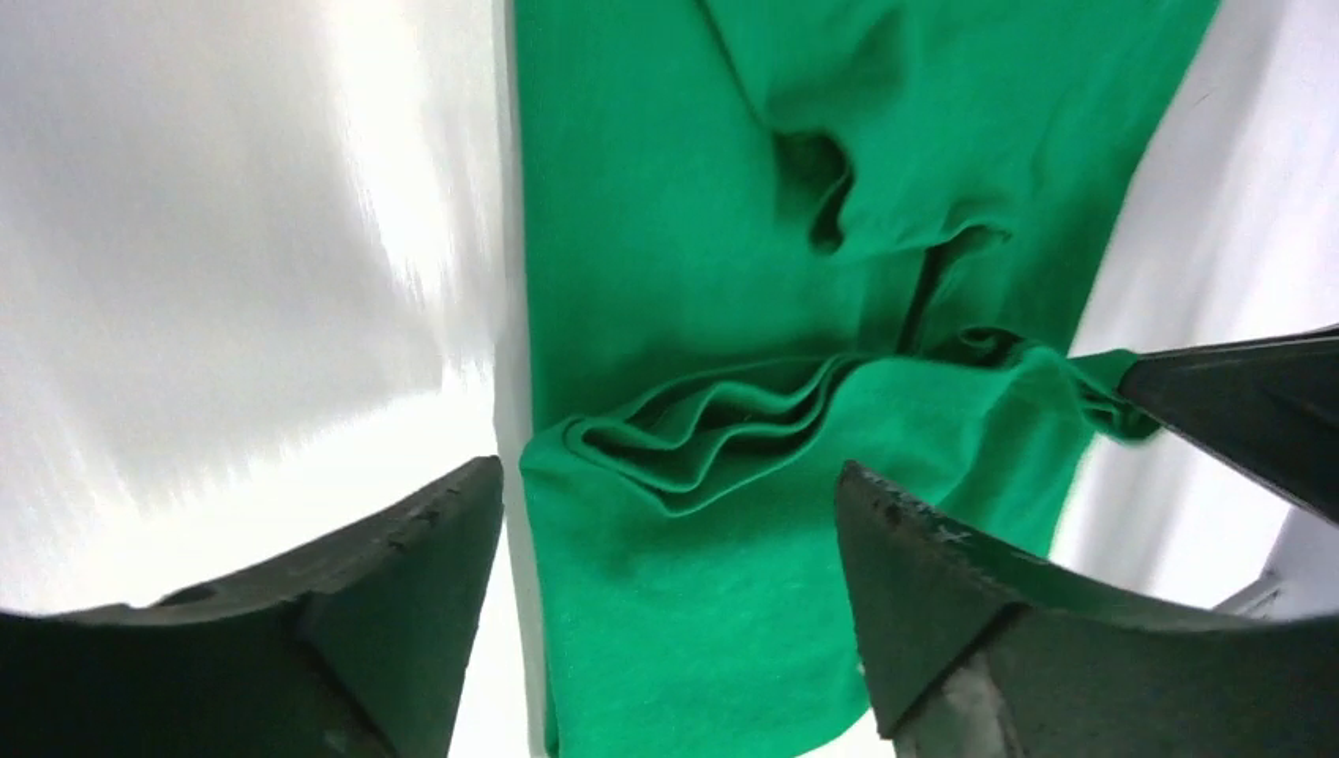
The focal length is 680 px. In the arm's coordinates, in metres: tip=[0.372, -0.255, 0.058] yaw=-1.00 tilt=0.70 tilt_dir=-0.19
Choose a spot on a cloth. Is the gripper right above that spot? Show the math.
Cloth: pixel (663, 482)
Where the gripper would land: (601, 416)
Error right in the image ≈ 0.013 m
Error up in the image ≈ -0.018 m
Image right, in the arm's axes = (cos(yaw), sin(yaw)) = (cos(-1.00), sin(-1.00)) = (0.540, -0.841)
Image up, in the arm's axes = (-sin(yaw), cos(yaw)) = (0.841, 0.540)
Move = error right * image right + error up * image up = 0.013 * (0.540, -0.841) + (-0.018) * (0.841, 0.540) = (-0.008, -0.021) m
Target = tip + move = (0.372, -0.255) + (-0.008, -0.021) = (0.364, -0.276) m
Distance to move = sqrt((-0.008)^2 + (-0.021)^2) = 0.022 m
Lined up (within 0.02 m)? 0.022 >= 0.02, so no
